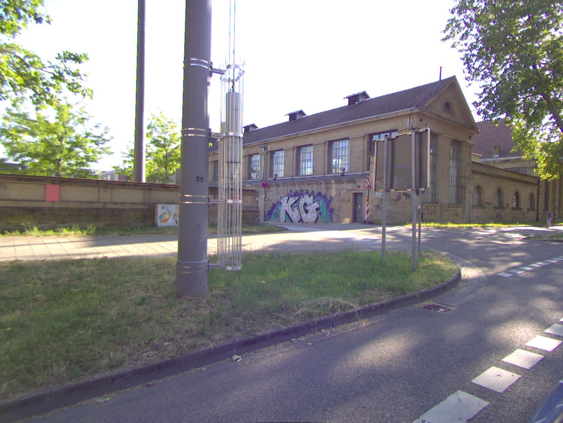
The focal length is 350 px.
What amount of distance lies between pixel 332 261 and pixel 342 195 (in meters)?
17.4

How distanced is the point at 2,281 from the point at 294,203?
935 inches

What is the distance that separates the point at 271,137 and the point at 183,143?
108ft

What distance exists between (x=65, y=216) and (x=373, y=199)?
16704 mm

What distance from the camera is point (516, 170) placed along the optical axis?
1464 inches

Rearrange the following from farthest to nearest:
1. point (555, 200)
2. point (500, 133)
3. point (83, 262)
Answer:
point (500, 133)
point (555, 200)
point (83, 262)

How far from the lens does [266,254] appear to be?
27.0 feet

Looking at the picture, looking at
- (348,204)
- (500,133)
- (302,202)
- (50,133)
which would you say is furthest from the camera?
(500,133)

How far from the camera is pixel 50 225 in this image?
11.4 metres

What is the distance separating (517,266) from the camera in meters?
8.64

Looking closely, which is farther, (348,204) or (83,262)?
(348,204)

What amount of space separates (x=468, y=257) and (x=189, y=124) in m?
8.41

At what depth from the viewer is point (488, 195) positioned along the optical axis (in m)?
32.9

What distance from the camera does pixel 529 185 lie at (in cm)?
3989

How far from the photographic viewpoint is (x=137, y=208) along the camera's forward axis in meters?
13.0

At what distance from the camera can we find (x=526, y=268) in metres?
8.45

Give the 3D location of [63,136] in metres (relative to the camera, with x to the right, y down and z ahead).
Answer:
(-11.32, -3.76, 18.47)

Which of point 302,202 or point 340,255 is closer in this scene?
point 340,255

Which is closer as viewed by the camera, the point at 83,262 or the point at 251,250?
the point at 83,262

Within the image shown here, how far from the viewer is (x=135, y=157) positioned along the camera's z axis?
13986 millimetres

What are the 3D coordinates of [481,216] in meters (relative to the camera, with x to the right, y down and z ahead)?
(18.60, 0.45, 31.93)

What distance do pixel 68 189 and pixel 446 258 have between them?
1179cm

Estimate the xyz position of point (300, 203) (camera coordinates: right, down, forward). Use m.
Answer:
(1.56, -0.59, 27.97)
